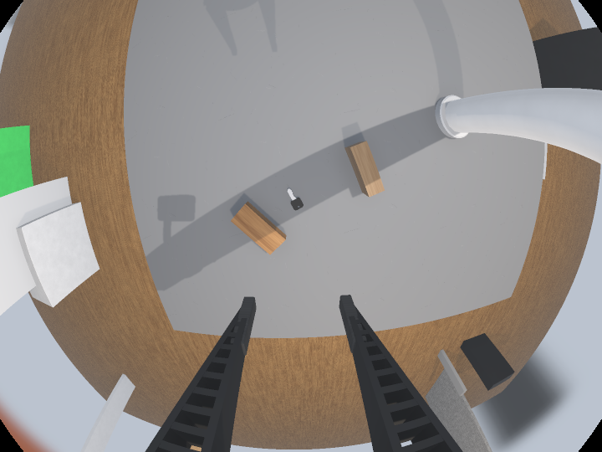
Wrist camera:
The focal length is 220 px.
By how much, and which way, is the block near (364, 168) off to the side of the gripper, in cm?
Right by 11.2 centimeters
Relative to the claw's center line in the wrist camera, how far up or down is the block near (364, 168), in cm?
Up by 6.1 centimeters
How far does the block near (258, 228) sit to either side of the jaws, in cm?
Left by 6.8 centimeters
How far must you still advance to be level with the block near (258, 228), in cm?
27.3 centimeters
